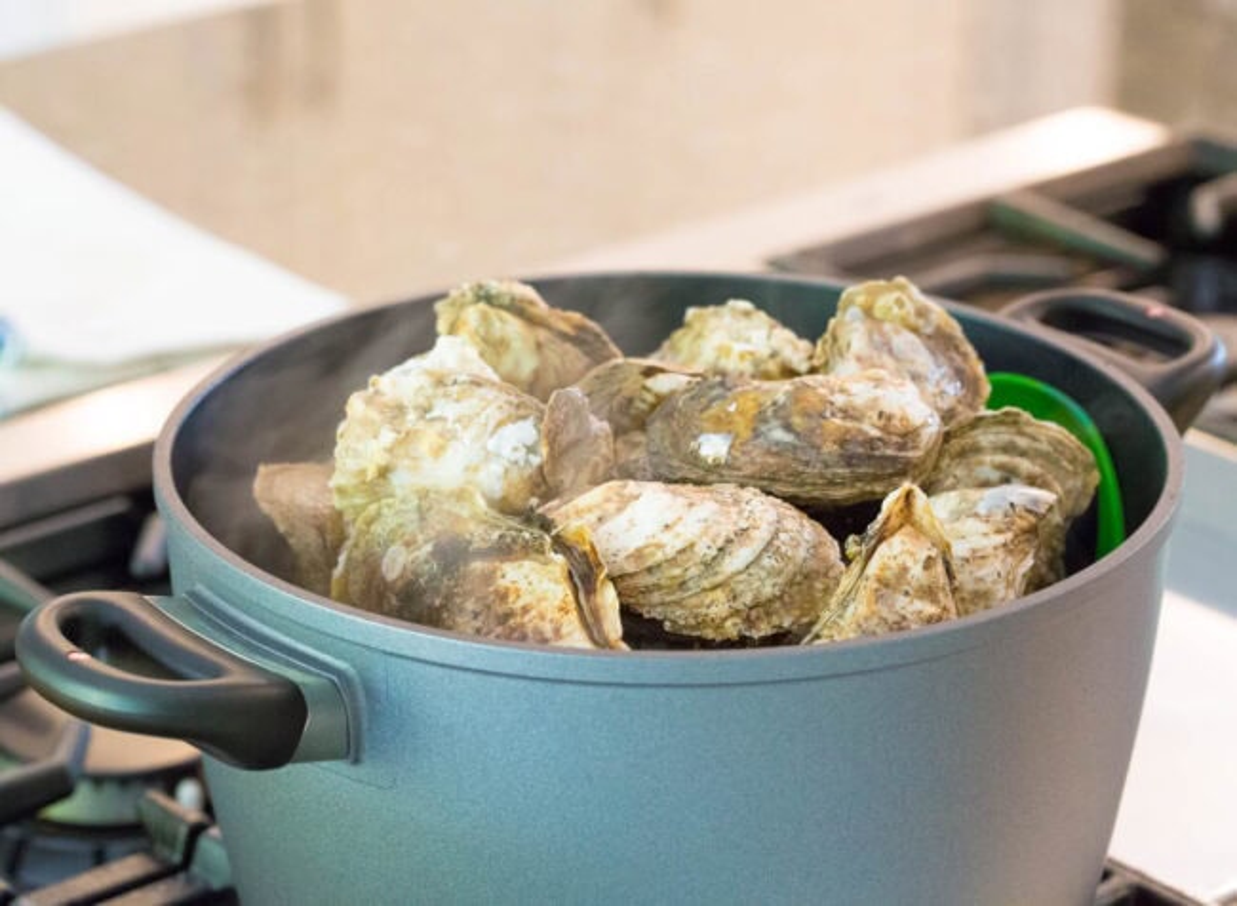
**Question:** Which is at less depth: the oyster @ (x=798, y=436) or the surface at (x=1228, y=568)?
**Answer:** The oyster @ (x=798, y=436).

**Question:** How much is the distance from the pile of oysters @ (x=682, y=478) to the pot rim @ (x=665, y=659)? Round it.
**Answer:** 12 cm.

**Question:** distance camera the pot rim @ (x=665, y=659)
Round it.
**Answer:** 66 cm.

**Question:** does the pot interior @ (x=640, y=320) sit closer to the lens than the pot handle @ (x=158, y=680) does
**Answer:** No.

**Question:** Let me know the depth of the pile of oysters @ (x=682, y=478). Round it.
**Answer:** 77 cm.

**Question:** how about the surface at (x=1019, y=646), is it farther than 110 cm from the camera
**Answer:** No.

